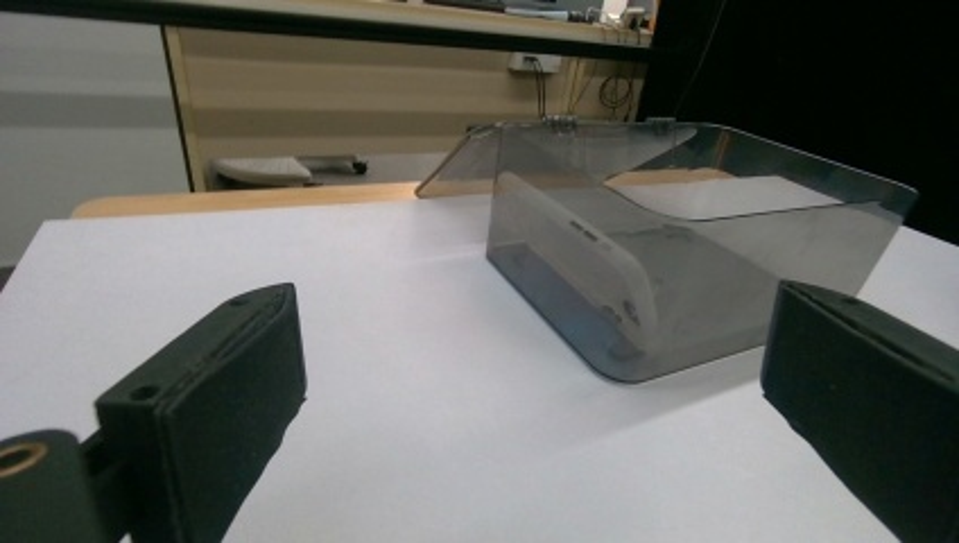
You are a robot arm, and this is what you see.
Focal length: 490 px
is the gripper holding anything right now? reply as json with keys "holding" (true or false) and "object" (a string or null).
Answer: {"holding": false, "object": null}
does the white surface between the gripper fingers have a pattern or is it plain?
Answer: plain, no pattern
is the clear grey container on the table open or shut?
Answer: it's open, with its lid flipped back.
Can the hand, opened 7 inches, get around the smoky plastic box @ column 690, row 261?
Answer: No
